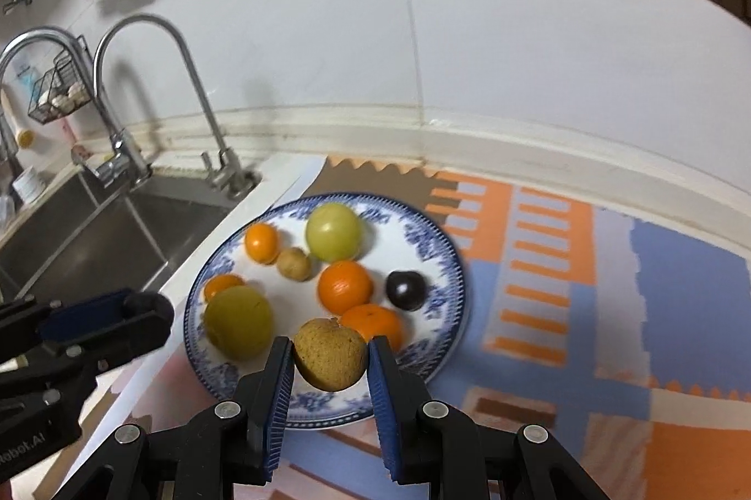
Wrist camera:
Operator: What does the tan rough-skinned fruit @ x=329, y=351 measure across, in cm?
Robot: 2.7 cm
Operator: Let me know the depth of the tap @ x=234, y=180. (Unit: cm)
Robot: 40.9 cm
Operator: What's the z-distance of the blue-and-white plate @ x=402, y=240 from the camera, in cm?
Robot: 27.1 cm
